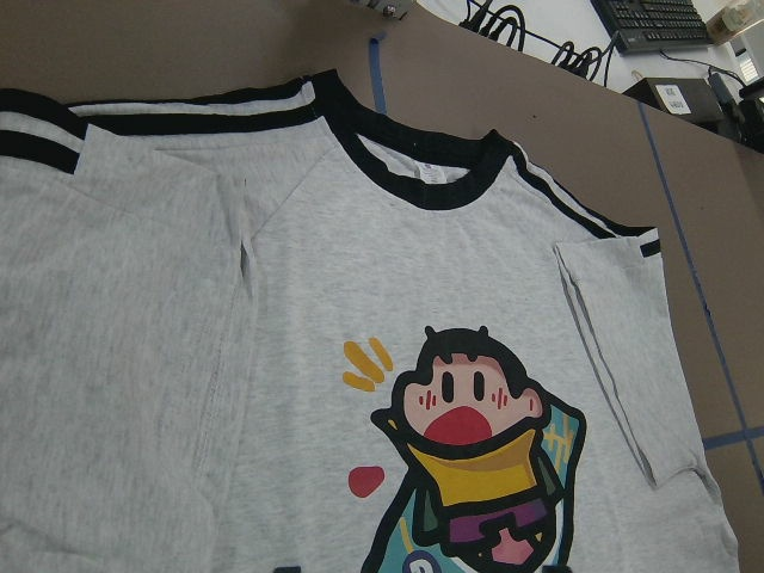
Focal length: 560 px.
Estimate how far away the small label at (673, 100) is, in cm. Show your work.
Physical size ≈ 5.1 cm
Opposite edges: (665, 85), (681, 113)
Size in pixels = sqrt((681 - 665)^2 + (113 - 85)^2) = 32 px
Distance = focal length * physical size / size in pixels = 560 * 5.1 / 32 = 89.2 cm
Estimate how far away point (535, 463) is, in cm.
38.2
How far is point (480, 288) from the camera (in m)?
0.411
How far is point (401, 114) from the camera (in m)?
0.430
